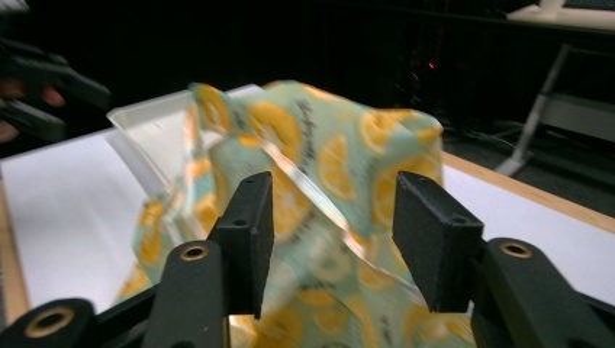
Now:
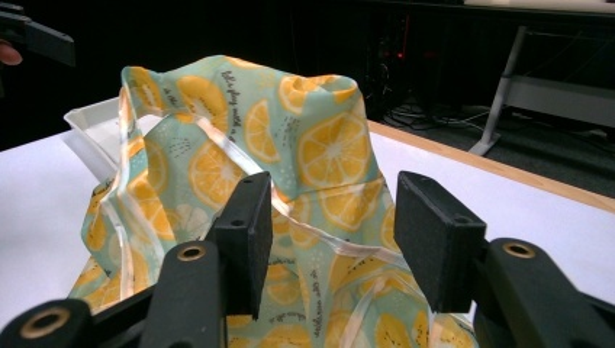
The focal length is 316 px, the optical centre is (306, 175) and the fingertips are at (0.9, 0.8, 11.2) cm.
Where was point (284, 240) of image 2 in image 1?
[348, 277]
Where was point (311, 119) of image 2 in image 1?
[391, 159]
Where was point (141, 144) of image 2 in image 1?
[207, 166]
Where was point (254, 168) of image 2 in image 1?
[326, 203]
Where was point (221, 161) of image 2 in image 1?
[282, 188]
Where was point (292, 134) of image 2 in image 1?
[371, 173]
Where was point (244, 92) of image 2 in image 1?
[321, 124]
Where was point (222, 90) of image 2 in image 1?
[297, 120]
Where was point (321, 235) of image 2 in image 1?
[398, 282]
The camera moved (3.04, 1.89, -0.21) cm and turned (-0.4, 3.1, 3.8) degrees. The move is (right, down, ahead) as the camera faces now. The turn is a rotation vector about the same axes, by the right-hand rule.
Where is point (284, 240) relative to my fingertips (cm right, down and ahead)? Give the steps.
Same point in image 1: (348, 277)
Lens distortion: small
Without the rotation = (348, 277) rotated by (0.4, -3.1, -3.8) degrees = (337, 272)
Parallax in x = 337 - 284 = 53 px
Pixels from centre = 337 - 306 = 31 px
Depth = (focal length * move right - pixels from centre * move ahead) / parallax = (316 * 3.04 - 31 * (-0.21)) / 53 = (960.64 - (-6.51)) / 53 = 967.15 / 53 = 18.2 cm
Right of the camera = (x - centre x) * depth / focal length = (284 - 306) * 18.2 / 316 = -1.3 cm
Down from the camera = (y - centre y) * depth / focal length = (240 - 175) * 18.2 / 316 = 3.7 cm
Offset = (right, down, depth) - fingertips = (-1.3, 3.7, 18.2) - (0.9, 0.8, 11.2) = (-2.2, 2.9, 7.0) cm
Between the fingers? no
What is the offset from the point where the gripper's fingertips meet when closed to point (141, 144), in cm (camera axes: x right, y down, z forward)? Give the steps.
Same point in image 1: (207, 166)
Lens distortion: small
Without the rotation = (207, 166) rotated by (0.4, -3.1, -3.8) degrees = (187, 171)
Parallax in x = 187 - 141 = 46 px
Pixels from centre = 187 - 306 = -119 px
Depth = (focal length * move right - pixels from centre * move ahead) / parallax = (316 * 3.04 - (-119) * (-0.21)) / 46 = (960.64 - 24.99) / 46 = 935.65 / 46 = 20.3 cm
Right of the camera = (x - centre x) * depth / focal length = (141 - 306) * 20.3 / 316 = -10.6 cm
Down from the camera = (y - centre y) * depth / focal length = (144 - 175) * 20.3 / 316 = -2.0 cm
Offset = (right, down, depth) - fingertips = (-10.6, -2.0, 20.3) - (0.9, 0.8, 11.2) = (-11.5, -2.8, 9.1) cm
Between the fingers? no
